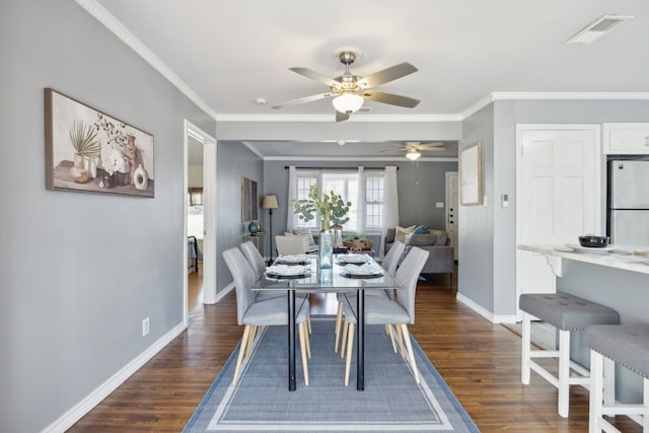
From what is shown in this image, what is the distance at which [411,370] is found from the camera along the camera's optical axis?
8.18 feet

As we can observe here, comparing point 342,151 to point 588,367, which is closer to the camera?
point 588,367

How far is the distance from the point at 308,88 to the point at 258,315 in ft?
7.41

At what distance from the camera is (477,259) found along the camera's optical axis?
401 cm

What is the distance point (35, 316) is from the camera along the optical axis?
5.30 feet

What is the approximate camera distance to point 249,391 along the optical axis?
7.25 feet

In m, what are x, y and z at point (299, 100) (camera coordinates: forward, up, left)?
(2.70, 0.92, 0.20)

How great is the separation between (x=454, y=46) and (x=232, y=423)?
2929 millimetres

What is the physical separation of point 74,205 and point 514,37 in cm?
304

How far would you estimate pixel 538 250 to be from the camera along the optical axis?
2.21 m

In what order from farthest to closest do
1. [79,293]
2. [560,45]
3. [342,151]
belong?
1. [342,151]
2. [560,45]
3. [79,293]

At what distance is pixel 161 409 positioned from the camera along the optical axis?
6.64 ft

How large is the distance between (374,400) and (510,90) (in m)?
3.23

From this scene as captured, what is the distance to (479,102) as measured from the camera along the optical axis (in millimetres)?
3832

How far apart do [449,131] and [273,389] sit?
3.68 m

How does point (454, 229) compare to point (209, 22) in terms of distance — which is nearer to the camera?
point (209, 22)

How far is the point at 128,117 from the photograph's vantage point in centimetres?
240

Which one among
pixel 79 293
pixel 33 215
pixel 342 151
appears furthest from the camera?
pixel 342 151

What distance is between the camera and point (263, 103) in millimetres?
3877

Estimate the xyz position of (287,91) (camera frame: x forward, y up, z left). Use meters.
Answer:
(3.47, 1.28, 0.38)

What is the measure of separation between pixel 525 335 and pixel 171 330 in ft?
9.49

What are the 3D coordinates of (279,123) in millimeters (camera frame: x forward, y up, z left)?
(4363, 1203, 582)

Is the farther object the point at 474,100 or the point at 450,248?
the point at 450,248
